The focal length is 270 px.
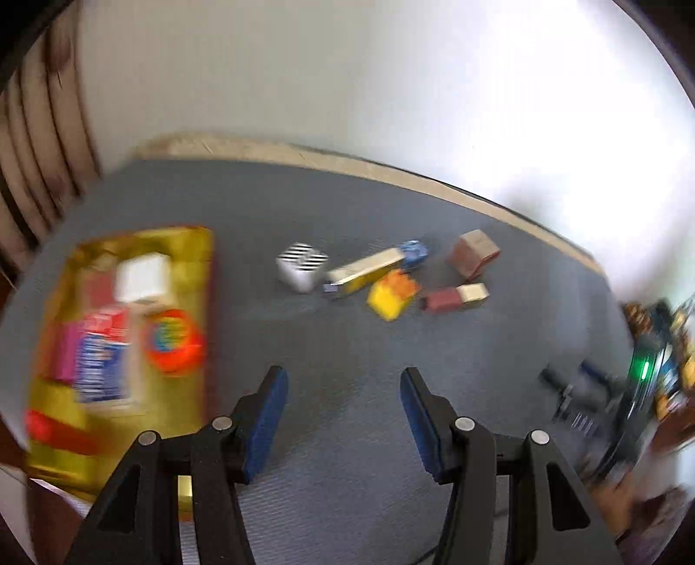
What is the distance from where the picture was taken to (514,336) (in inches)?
11.01

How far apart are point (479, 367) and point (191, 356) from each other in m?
0.270

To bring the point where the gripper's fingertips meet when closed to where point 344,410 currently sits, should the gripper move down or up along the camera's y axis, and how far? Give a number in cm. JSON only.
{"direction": "down", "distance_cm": 5.6}

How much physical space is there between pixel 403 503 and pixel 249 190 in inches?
15.87

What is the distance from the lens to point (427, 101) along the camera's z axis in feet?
1.167

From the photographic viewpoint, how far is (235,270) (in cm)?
26.4

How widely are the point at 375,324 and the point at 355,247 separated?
103 millimetres

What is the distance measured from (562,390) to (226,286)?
1.334 ft

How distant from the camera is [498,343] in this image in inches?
10.64

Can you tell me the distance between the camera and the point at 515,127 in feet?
1.148

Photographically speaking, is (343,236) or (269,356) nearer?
(269,356)

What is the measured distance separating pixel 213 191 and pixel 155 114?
0.341 metres

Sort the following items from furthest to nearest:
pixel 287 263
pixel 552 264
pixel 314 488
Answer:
pixel 552 264 > pixel 287 263 > pixel 314 488

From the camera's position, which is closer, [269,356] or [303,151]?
[269,356]

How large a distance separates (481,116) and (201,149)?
1.671 feet

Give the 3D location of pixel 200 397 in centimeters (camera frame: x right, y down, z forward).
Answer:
(-11.6, 8.1, 18.8)

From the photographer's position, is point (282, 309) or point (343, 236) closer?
point (282, 309)

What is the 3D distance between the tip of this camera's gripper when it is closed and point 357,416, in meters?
0.096

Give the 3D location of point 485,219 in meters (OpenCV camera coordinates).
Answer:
(0.249, -0.137, 0.415)

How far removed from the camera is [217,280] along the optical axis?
0.254m

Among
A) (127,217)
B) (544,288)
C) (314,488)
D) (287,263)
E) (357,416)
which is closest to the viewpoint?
(314,488)

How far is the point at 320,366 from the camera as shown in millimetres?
224

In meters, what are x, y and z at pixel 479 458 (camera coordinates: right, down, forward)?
(0.036, 0.043, 0.057)

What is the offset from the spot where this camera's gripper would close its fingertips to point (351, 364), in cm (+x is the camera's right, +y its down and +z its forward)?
(0.7, 2.3, 9.8)

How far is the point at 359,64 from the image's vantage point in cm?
31.9

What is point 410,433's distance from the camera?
0.201 meters

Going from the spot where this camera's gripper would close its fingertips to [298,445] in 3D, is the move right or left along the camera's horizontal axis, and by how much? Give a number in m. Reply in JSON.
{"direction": "left", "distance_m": 0.034}
